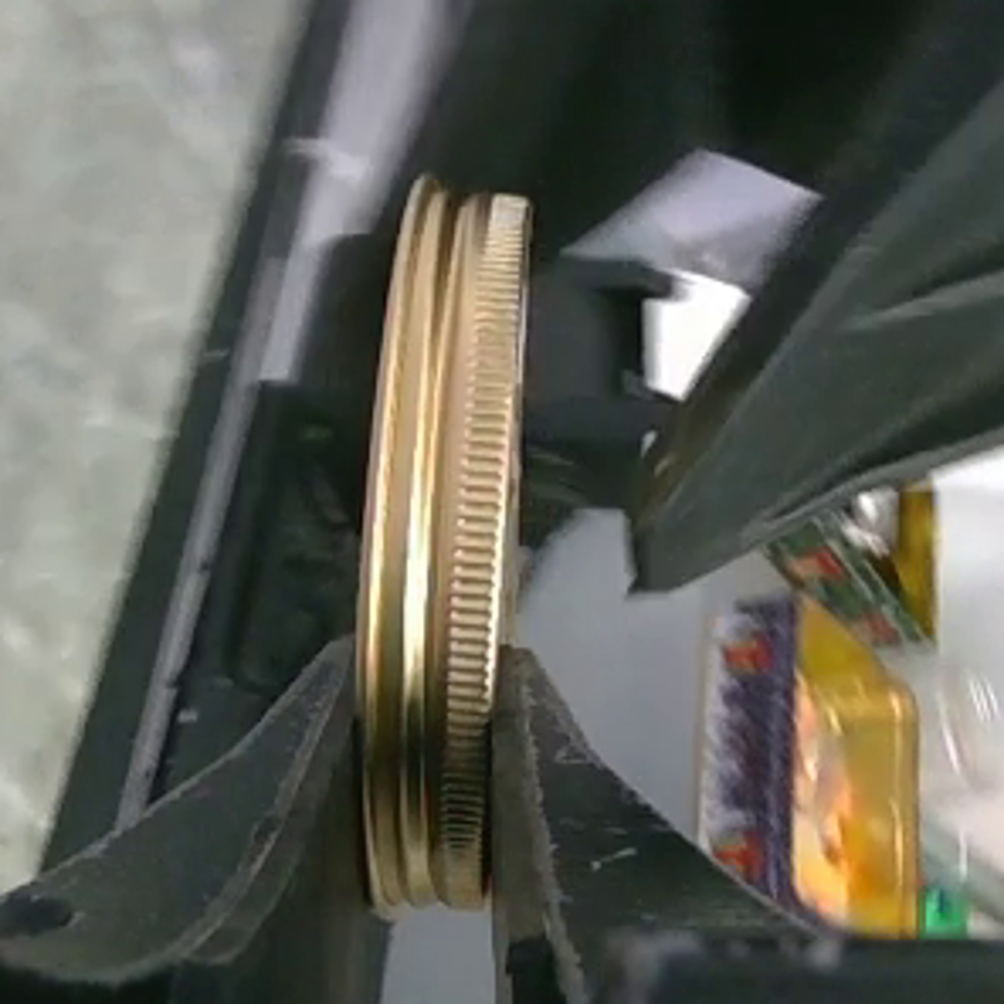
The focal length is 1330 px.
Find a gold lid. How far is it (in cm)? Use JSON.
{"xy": [442, 541], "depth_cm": 12.6}
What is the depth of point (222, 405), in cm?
49.5
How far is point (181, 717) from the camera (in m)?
0.448
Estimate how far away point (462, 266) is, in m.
0.137
